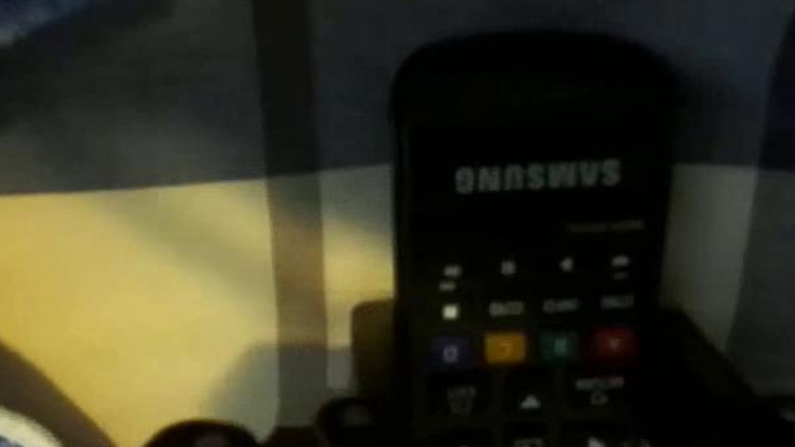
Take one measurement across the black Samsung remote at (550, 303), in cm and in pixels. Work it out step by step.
Real span ~ 4.0 cm
Edge pixels: (396, 303), (655, 303)
Span in pixels = 655 - 396 = 259 px
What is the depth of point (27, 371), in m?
0.172
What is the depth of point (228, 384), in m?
0.173
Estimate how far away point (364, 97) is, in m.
0.145
